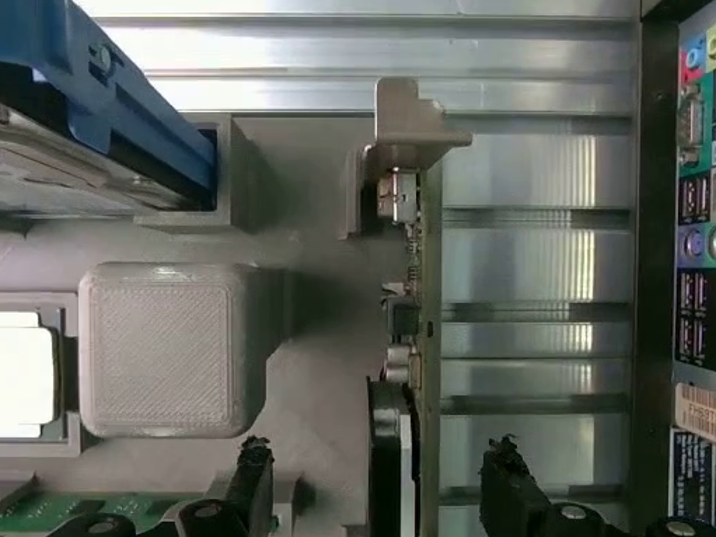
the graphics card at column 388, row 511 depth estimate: 15.2 cm.
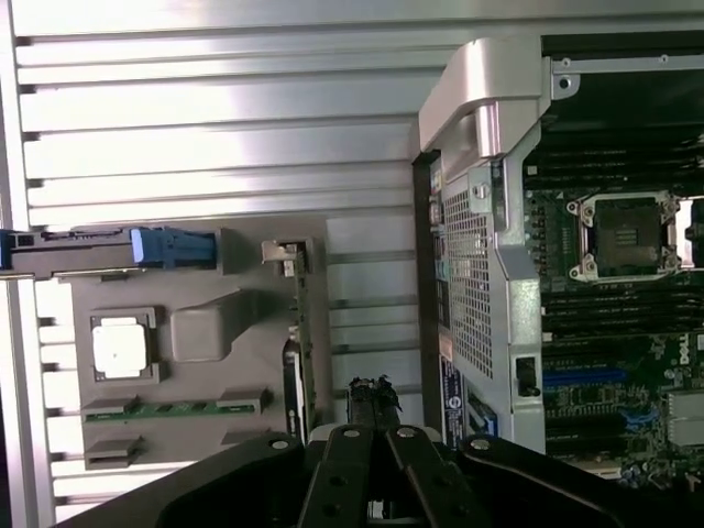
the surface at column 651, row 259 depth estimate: 36.6 cm.
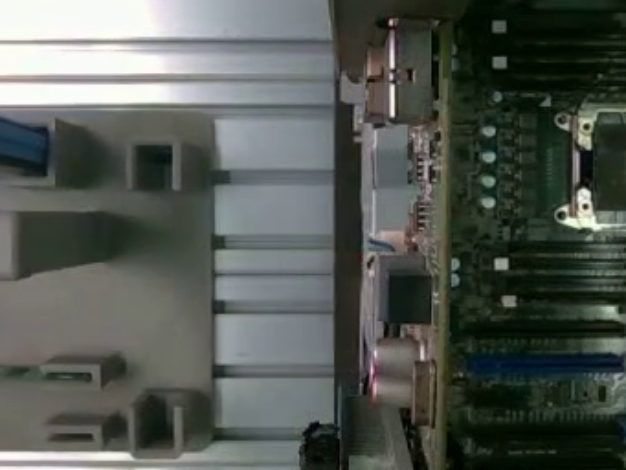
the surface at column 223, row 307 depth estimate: 45.2 cm.
